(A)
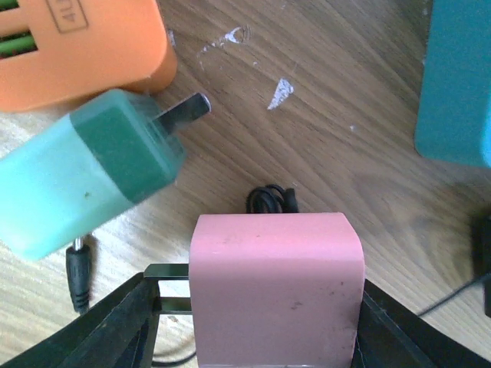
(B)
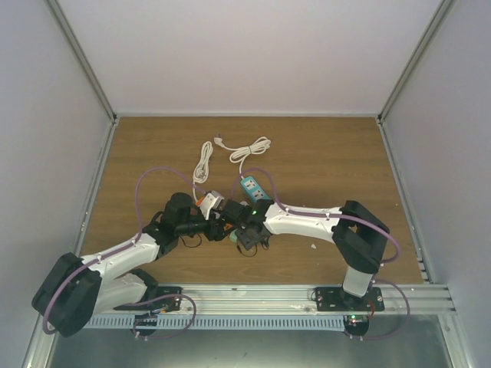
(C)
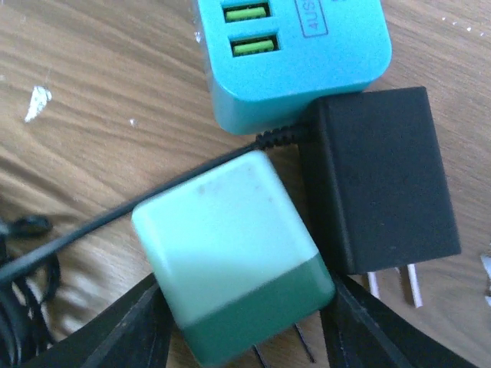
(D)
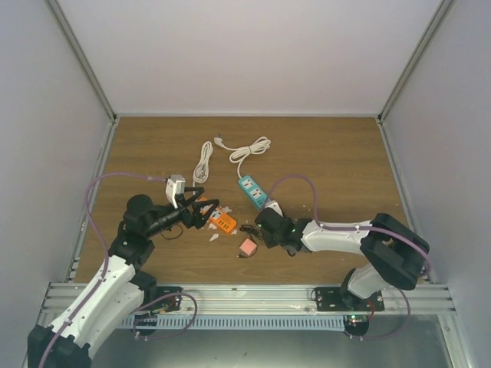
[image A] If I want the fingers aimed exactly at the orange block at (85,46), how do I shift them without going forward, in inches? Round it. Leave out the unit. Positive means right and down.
-2, -3
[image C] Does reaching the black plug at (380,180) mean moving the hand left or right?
right
